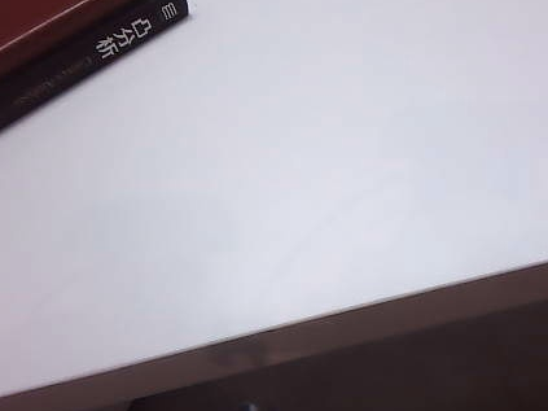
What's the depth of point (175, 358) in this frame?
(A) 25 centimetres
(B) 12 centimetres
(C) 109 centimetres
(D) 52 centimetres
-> (A)
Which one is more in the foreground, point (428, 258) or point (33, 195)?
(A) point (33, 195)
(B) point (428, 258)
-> (B)
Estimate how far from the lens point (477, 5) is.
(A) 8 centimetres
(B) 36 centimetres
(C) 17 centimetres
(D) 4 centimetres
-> (B)
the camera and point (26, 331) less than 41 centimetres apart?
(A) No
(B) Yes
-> (B)
